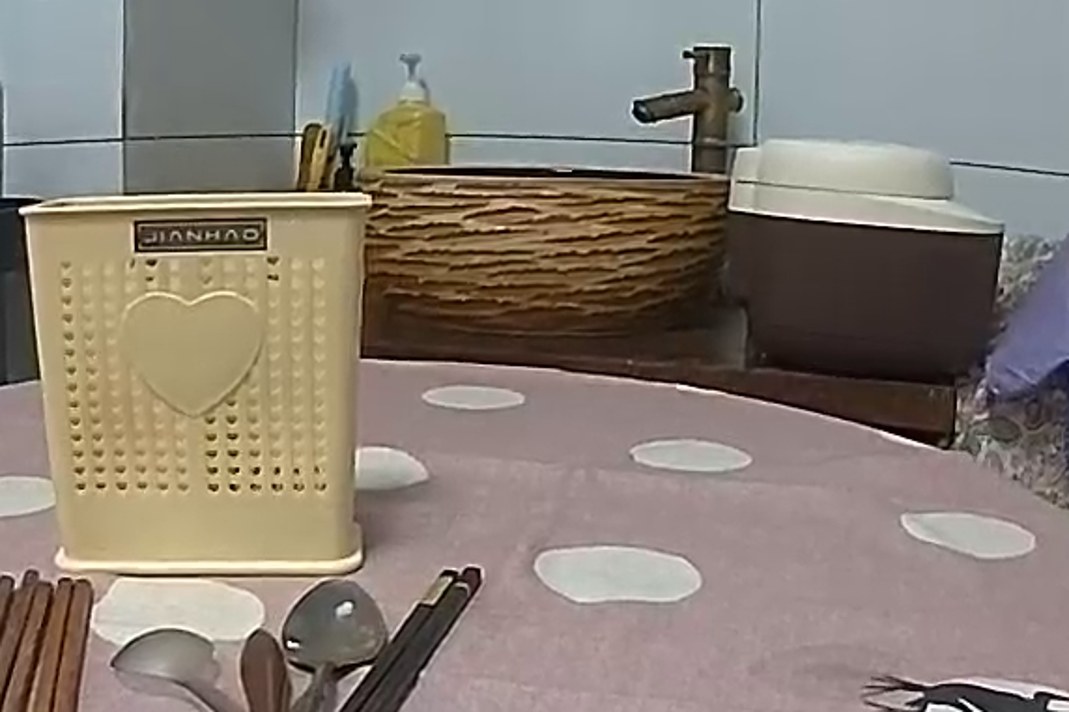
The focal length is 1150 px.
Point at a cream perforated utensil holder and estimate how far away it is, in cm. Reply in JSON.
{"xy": [199, 384], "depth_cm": 45.1}
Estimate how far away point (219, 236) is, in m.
0.436
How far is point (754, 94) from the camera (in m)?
1.311
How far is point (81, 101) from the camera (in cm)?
109.3
